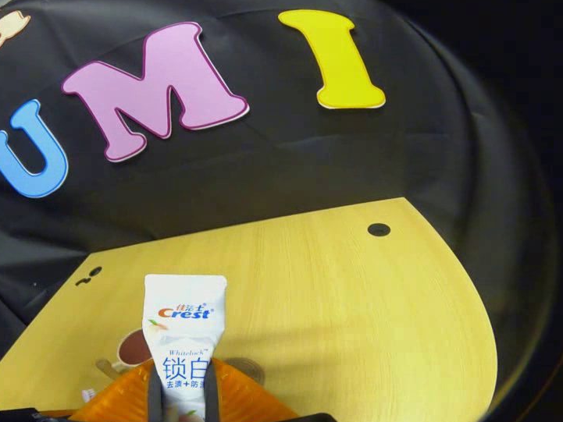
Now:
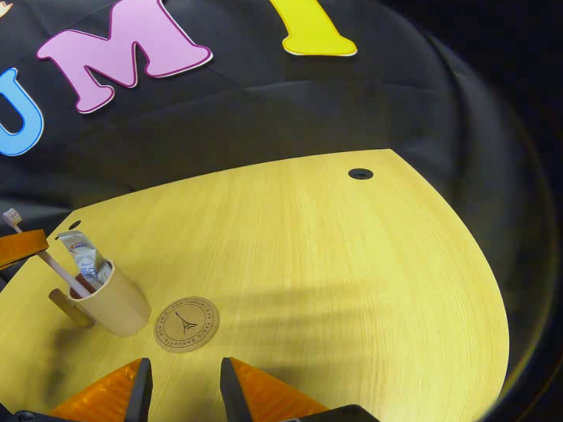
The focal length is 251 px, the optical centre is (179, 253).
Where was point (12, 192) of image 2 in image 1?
[28, 231]
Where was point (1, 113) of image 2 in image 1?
[21, 150]
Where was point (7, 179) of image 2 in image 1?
[24, 218]
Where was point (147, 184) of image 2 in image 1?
[171, 233]
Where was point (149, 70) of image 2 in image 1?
[184, 120]
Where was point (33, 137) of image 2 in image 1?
[56, 181]
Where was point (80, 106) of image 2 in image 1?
[109, 153]
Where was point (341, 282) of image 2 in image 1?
[367, 340]
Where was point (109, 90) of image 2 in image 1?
[141, 138]
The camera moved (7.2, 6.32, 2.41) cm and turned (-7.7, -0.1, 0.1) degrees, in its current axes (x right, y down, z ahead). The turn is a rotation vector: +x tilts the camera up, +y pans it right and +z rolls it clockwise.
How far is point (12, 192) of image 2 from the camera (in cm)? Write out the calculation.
Same point in image 1: (28, 231)
Lens distortion: too large to triangulate
Depth by eye: about 78.4 cm
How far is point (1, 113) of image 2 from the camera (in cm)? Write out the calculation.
Same point in image 1: (21, 150)
Lens distortion: too large to triangulate
Depth by eye: about 50.2 cm
